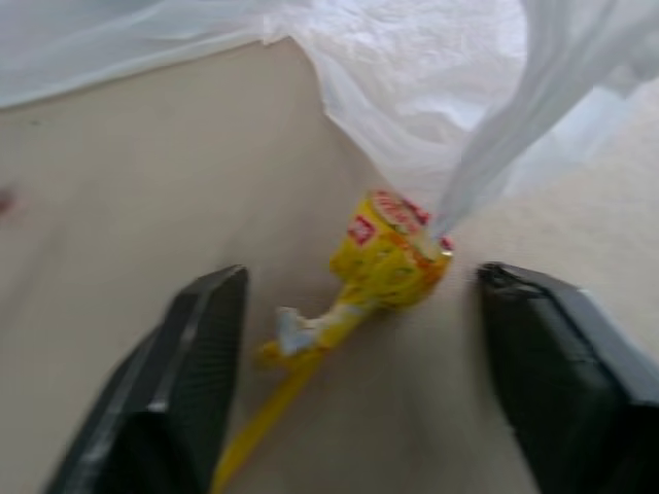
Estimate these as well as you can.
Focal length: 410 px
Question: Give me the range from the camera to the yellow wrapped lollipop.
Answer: 9.0 cm.

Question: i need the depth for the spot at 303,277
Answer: 10.6 cm.

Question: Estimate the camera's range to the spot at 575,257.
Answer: 10.3 cm.

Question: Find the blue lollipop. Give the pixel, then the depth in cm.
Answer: Not in this picture.

